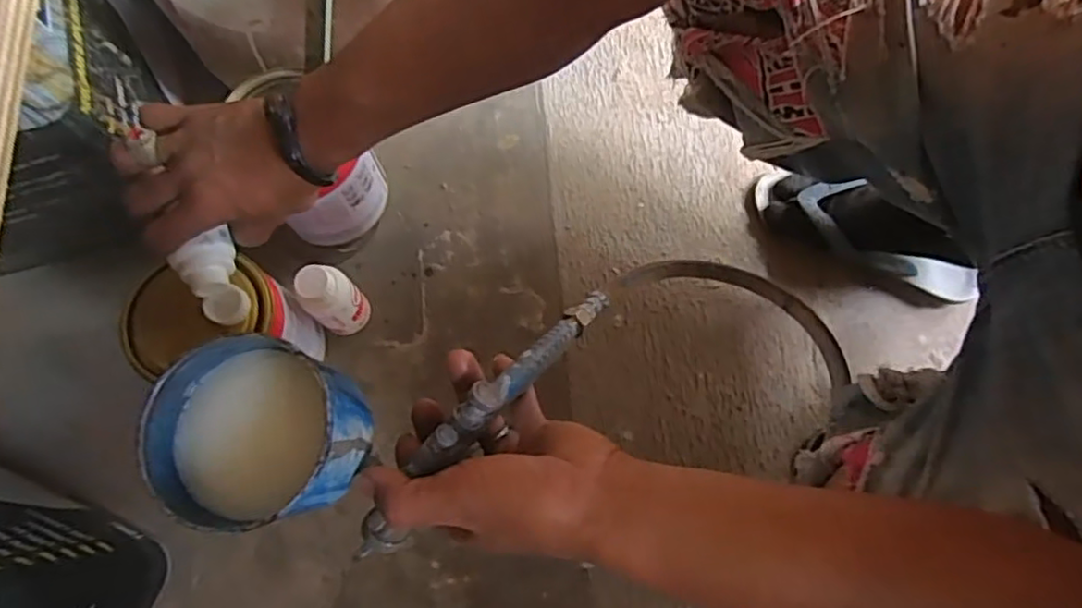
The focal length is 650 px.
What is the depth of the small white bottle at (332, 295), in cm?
55.8
